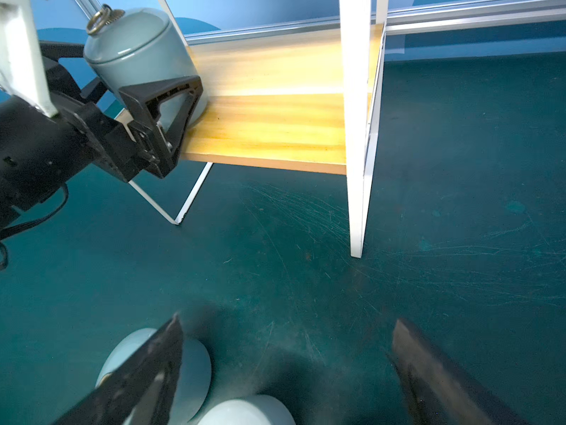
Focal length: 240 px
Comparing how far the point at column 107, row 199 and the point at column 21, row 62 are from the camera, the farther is the point at column 107, row 199.
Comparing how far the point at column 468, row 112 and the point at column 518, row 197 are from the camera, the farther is the point at column 468, row 112.
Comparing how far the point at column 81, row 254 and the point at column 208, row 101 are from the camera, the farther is the point at column 81, row 254.
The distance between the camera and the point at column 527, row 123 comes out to 0.346 m.
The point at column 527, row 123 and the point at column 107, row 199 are 0.732 m apart.
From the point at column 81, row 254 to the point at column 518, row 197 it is 0.663 m.
